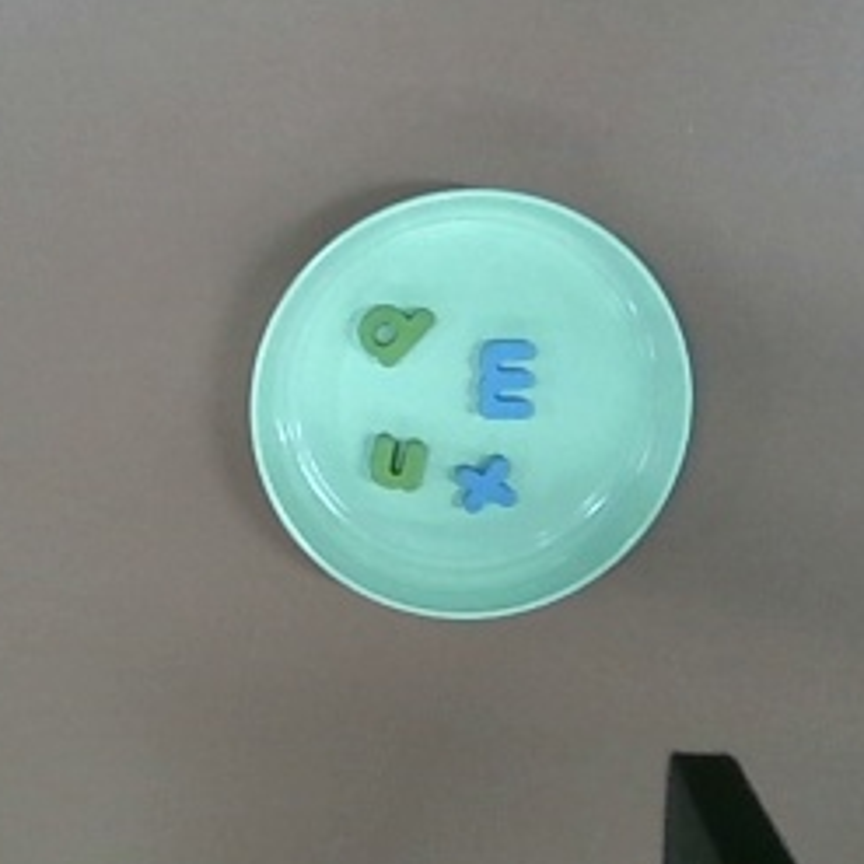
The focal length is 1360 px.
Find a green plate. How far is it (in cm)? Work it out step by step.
Location: (466, 421)
Opposite edges: (253, 404), (690, 404)
Apparent span = 690 − 253 = 437 px
Actual span ≈ 19.9 cm
Distance from the camera = focal length × actual span / apparent span = 1360 × 19.9 / 437 = 61.9 cm
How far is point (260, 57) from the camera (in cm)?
60.4
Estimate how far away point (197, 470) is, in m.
0.64
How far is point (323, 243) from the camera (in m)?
0.62
